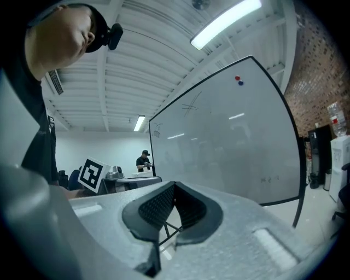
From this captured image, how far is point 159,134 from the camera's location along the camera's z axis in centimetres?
86.8

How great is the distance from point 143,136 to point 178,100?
363.5 cm

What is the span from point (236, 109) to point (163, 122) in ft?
2.124

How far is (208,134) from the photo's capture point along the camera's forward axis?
0.511 metres

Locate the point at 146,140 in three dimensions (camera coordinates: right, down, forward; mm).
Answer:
(-1452, -41, 3965)

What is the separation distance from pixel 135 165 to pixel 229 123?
12.454ft

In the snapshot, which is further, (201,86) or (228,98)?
(201,86)

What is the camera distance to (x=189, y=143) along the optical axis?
0.610m

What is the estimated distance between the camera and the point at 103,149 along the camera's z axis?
9.118 ft

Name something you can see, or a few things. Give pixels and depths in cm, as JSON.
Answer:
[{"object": "blue magnet", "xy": [241, 82], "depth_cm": 35.1}]

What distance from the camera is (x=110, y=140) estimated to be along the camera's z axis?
302.5 centimetres

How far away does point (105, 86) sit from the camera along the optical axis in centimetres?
134.0

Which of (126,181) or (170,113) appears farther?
(170,113)

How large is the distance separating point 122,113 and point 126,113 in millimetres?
134

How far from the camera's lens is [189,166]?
0.602 m

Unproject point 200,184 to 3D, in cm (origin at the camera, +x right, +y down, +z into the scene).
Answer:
(17.4, 30.4, 52.7)

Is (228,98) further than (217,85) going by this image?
No

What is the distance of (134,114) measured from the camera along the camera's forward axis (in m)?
2.730
